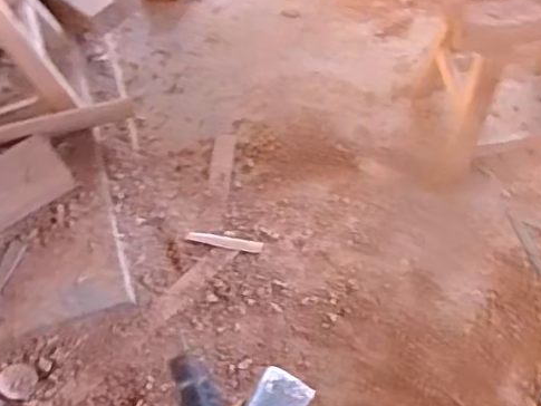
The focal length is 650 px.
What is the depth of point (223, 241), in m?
1.704
